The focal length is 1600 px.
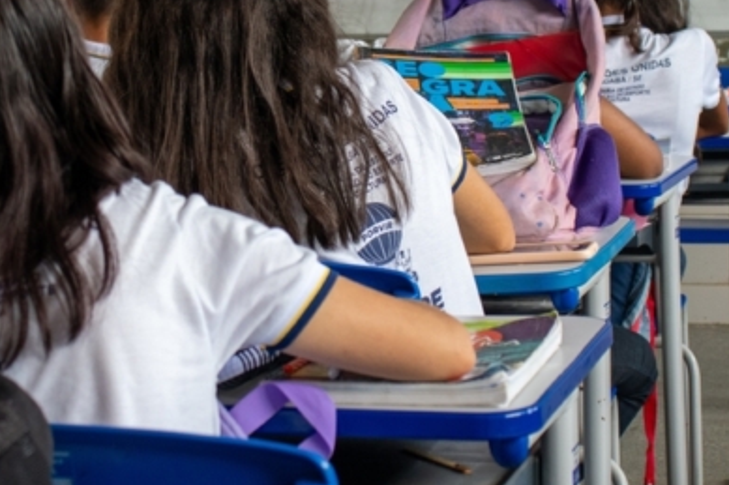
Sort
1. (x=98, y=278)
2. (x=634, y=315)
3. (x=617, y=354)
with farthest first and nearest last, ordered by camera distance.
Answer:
(x=634, y=315) > (x=617, y=354) > (x=98, y=278)

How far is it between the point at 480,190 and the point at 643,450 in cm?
206

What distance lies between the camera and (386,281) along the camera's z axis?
1.48m

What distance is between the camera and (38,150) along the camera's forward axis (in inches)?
49.8

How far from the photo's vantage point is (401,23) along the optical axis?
9.05ft

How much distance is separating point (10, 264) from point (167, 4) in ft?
2.11

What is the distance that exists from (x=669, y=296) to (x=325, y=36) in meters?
1.23

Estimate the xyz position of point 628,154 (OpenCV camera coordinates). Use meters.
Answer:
(0.45, -0.15, 2.73)

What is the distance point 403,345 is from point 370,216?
0.55 m

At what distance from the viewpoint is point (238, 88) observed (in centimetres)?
180

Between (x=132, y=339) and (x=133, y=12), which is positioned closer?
(x=132, y=339)

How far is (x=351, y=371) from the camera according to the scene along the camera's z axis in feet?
4.60

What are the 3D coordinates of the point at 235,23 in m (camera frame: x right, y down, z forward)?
(-0.15, -0.25, 1.81)

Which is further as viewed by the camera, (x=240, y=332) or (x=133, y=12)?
(x=133, y=12)

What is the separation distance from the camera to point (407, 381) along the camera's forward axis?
4.49 feet

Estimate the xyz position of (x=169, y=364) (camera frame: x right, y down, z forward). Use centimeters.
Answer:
(-16, 10, 128)

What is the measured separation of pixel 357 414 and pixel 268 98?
1.78 feet

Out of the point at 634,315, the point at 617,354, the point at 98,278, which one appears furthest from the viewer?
the point at 634,315

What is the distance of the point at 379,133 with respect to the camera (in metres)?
1.93

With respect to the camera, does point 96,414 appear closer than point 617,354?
Yes

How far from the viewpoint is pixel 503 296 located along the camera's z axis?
2.07 m

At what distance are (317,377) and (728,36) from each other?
3829 millimetres

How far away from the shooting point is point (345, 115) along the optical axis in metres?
1.84
